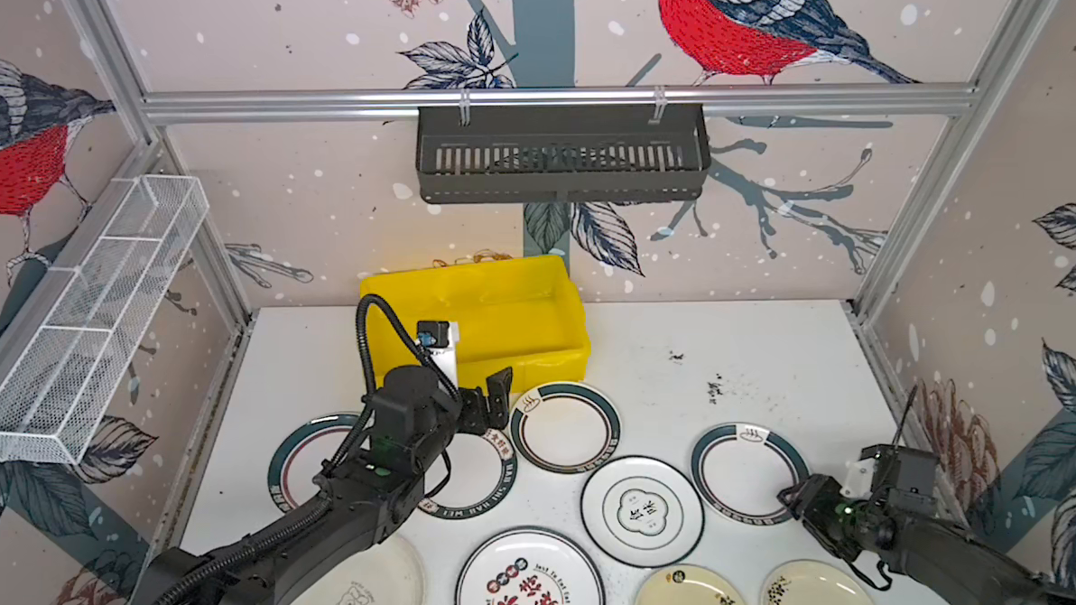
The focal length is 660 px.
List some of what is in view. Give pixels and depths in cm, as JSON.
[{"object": "white plate red characters", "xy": [530, 601], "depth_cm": 88.0}]
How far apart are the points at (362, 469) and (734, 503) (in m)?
0.579
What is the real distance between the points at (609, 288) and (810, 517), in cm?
58.9
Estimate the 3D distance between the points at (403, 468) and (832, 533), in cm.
54.1
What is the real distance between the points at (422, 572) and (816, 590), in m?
0.534
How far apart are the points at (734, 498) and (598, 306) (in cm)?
45.7
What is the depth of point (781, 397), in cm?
111.2
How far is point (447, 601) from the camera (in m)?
0.888
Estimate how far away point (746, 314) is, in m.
1.251
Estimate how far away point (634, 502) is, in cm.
97.7
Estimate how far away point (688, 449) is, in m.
1.040
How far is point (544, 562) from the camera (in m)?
0.916
